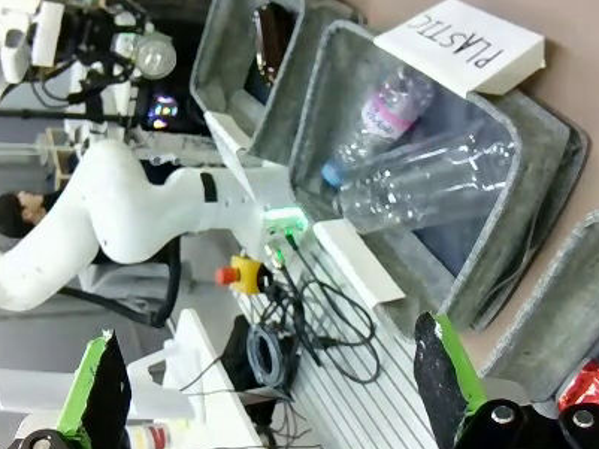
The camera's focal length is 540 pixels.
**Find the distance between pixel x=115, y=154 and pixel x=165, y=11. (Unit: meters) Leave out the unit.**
1.198

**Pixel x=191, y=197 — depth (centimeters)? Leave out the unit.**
89.3

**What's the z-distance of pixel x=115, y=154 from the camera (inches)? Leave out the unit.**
33.1

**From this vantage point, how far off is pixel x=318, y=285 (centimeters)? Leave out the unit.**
100.1

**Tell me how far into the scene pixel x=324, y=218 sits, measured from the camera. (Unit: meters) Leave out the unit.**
0.625

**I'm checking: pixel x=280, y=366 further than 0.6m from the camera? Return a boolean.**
True

